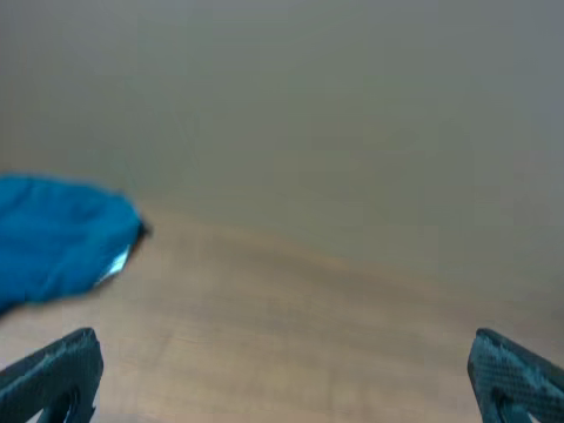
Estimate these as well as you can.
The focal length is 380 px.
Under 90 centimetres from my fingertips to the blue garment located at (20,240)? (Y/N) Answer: Y
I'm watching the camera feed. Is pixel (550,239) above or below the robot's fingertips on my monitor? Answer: above
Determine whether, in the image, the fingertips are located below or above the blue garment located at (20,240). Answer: below
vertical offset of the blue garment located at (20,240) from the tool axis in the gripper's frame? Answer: down 12.2 centimetres
